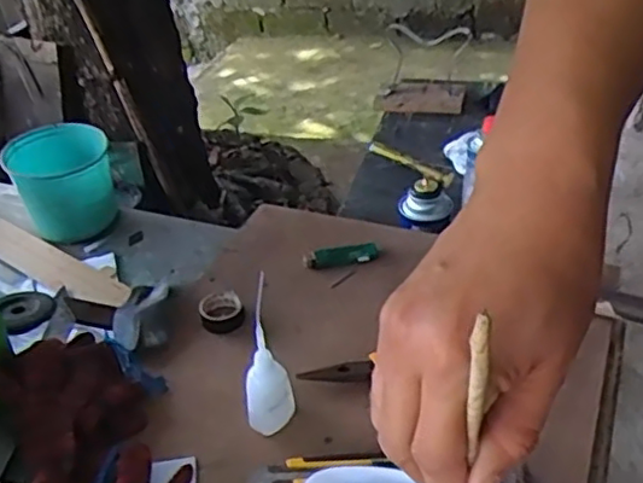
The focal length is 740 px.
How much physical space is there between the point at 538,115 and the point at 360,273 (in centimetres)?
48.5

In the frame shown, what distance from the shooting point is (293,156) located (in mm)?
2244

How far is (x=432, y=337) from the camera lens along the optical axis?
288 mm

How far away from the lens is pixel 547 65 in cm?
33.3

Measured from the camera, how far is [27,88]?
167.2 centimetres

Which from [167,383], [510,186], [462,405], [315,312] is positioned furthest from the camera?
[315,312]

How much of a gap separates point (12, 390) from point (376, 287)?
36.8 centimetres

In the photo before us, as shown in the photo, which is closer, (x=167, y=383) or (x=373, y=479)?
(x=373, y=479)

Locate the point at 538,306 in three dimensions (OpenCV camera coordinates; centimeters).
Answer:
(8.3, 2.5, 28.6)

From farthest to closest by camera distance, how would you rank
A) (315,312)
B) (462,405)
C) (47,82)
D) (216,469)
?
(47,82) → (315,312) → (216,469) → (462,405)

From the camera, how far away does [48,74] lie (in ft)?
5.37

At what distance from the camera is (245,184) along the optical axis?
2.14m

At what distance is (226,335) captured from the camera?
2.429ft

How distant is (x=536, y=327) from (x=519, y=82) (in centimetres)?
12.3

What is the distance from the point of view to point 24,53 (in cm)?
161.9

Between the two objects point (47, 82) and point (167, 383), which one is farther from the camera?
point (47, 82)

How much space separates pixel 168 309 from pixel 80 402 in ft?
0.46

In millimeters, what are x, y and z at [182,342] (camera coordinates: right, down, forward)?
(-137, 100, 729)

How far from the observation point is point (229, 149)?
233.3cm

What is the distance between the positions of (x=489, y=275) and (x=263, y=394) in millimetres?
359

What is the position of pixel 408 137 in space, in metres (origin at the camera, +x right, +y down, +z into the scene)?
(0.166, -0.199, 1.422)

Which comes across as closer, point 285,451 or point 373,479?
point 373,479

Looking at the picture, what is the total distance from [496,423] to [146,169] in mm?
1562
